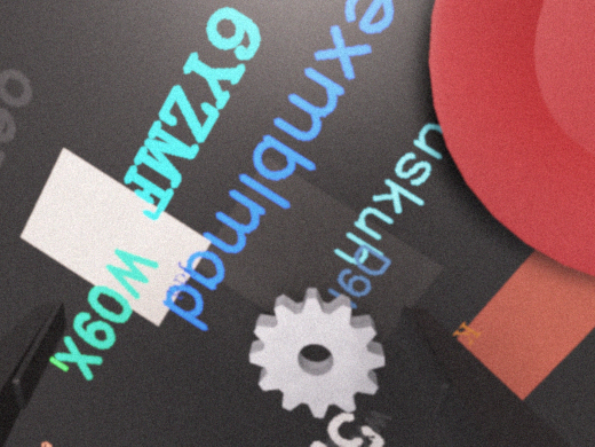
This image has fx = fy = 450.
Q: I'm aiming for the gear located at (327, 373): left or right from here? Use a full sentence.
A: To line up with the gear located at (327, 373), the gripper must shift right.
Q: I need to point straight at point (96, 316). How much left/right, how much up/down? Use a full sentence.
A: For a straight-on approach to point (96, 316), shift the end effector 5.6 centimeters to the left and 5.2 centimeters down.
Q: Would moving the gripper 6 centimeters in its pointing direction leave it still before the gear located at (327, 373)? Return a boolean.
A: False
Q: Check whether point (278, 271) sits less than 3.1 centimeters away from the jaw tips. Return a boolean.
A: False
